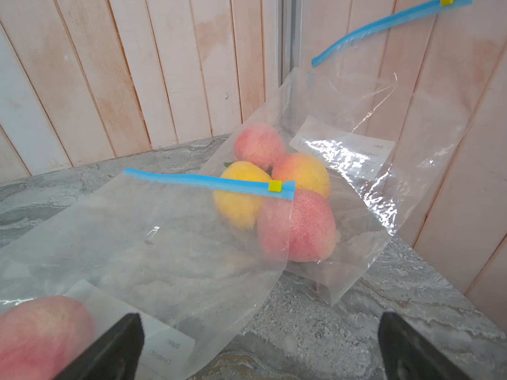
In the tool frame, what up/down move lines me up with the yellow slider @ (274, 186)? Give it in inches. 0.8in down
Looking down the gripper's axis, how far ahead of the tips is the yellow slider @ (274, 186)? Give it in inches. 6.0in
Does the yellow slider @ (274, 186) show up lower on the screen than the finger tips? no
